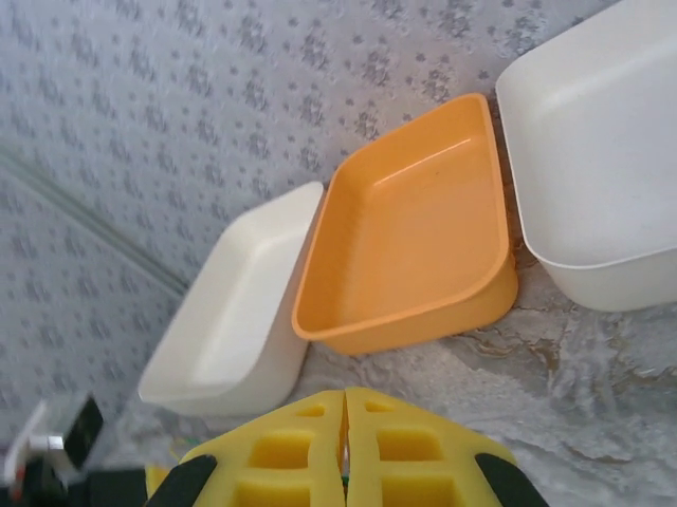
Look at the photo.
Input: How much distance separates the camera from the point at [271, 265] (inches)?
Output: 29.0 inches
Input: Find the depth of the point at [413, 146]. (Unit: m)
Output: 0.619 meters
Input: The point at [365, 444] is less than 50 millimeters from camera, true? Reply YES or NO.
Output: NO
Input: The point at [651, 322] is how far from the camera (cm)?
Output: 30.6 centimeters
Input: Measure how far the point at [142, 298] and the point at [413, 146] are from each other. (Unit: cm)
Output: 67.0 centimeters
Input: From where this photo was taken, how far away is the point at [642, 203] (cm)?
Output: 36.8 centimeters
